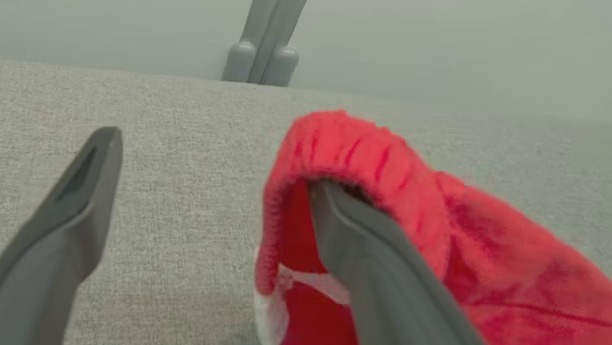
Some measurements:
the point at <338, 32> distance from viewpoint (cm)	68
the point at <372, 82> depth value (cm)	78
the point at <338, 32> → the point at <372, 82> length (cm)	13
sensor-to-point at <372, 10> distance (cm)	67
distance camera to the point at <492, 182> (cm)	37
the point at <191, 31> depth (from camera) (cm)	60
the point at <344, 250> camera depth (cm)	9
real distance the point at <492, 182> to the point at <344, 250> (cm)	31
